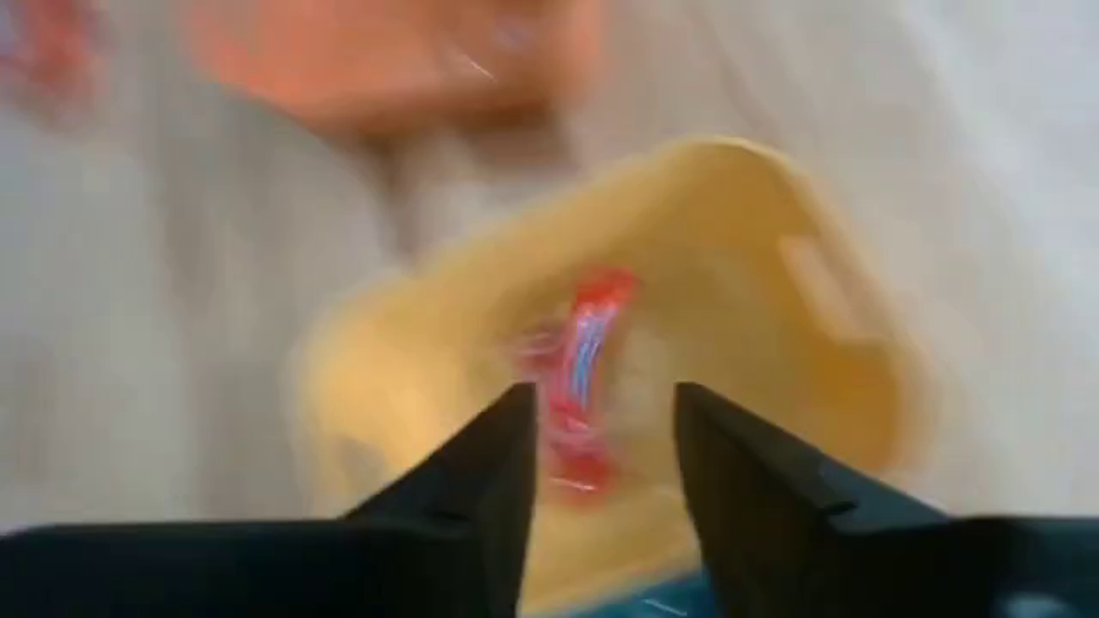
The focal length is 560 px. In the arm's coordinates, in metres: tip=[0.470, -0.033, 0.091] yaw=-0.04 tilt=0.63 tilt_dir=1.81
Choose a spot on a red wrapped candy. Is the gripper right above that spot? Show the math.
Red wrapped candy: at (582, 371)
Where the gripper would land: (637, 423)
Gap right in the picture ≈ -0.018 m
Gap up in the picture ≈ 0.017 m
Picture right, in the arm's axes = (cos(yaw), sin(yaw)) = (cos(-0.04), sin(-0.04)) = (0.999, -0.040)
Picture up, in the arm's axes = (-sin(yaw), cos(yaw)) = (0.040, 0.999)
Move = gap right × picture right + gap up × picture up = -0.018 × (0.999, -0.040) + 0.017 × (0.040, 0.999) = (-0.017, 0.018) m
Target = tip + move = (0.470, -0.033) + (-0.017, 0.018) = (0.453, -0.015) m
Length of the move = √((-0.017)² + 0.018²) = 0.025 m
Lined up (within 0.02 m)? 0.025 ≥ 0.02, so no
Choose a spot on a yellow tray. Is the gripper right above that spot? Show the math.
Yellow tray: at (773, 191)
Where the gripper would land: (637, 423)
Gap right in the picture ≈ 0.042 m
Gap up in the picture ≈ 0.061 m
Picture right, in the arm's axes = (cos(yaw), sin(yaw)) = (cos(-0.04), sin(-0.04)) = (0.999, -0.040)
Picture up, in the arm's axes = (-sin(yaw), cos(yaw)) = (0.040, 0.999)
Move = gap right × picture right + gap up × picture up = 0.042 × (0.999, -0.040) + 0.061 × (0.040, 0.999) = (0.044, 0.059) m
Target = tip + move = (0.470, -0.033) + (0.044, 0.059) = (0.514, 0.026) m
Length of the move = √(0.044² + 0.059²) = 0.074 m
Lined up (within 0.02 m)? 0.074 ≥ 0.02, so no
